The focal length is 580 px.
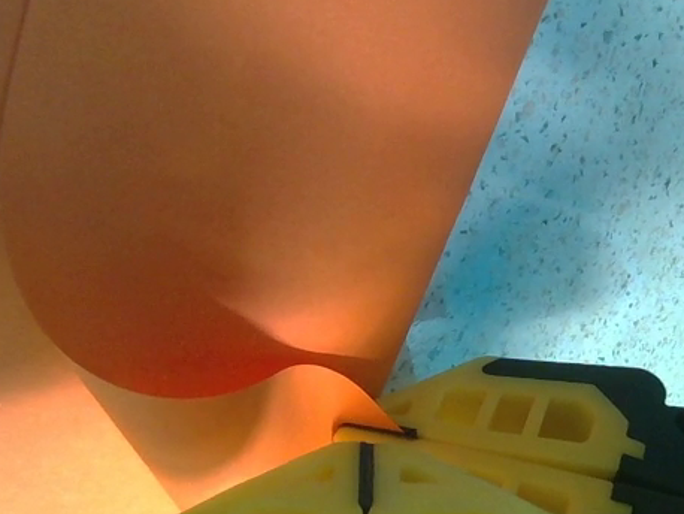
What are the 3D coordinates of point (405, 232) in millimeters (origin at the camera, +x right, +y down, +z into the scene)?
(14, -6, 131)

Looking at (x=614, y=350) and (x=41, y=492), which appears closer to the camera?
(x=41, y=492)

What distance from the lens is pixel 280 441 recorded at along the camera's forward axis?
0.128 meters

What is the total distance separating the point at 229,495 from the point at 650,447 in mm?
79

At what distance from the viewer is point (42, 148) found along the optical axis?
8.4cm

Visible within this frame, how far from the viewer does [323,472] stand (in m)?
0.079

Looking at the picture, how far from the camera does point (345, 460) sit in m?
0.082

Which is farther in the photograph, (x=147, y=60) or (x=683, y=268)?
(x=683, y=268)

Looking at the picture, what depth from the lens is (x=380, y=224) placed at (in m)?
0.126

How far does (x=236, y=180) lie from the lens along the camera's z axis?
0.338 ft

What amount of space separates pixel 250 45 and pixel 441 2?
0.042m

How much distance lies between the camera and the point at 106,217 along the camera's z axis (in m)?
0.093

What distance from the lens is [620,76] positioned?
0.523 feet

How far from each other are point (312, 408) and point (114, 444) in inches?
1.64

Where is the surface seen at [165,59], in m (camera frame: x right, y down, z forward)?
(-0.027, -0.030, 0.089)

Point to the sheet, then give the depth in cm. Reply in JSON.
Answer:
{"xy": [257, 127], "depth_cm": 10.2}

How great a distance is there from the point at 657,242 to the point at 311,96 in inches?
6.38

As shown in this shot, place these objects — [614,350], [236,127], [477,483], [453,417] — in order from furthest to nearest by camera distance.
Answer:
[614,350] → [453,417] → [236,127] → [477,483]
